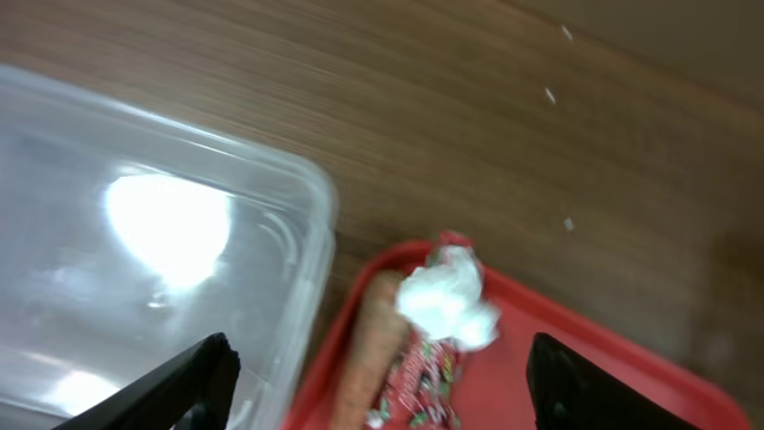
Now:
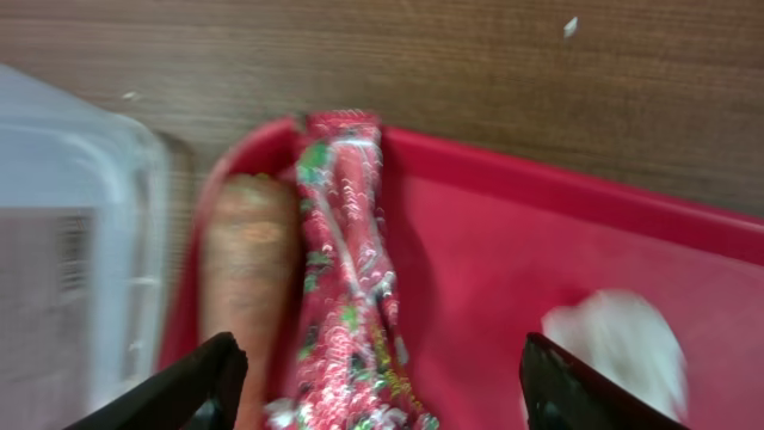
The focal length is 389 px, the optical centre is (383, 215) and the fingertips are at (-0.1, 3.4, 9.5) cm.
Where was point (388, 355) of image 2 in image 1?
[449, 374]
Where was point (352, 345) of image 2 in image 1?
[422, 365]
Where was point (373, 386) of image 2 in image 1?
[432, 392]
